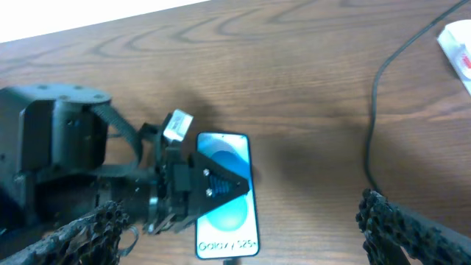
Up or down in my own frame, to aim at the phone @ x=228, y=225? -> down
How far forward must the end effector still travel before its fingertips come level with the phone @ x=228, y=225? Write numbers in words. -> fourteen centimetres
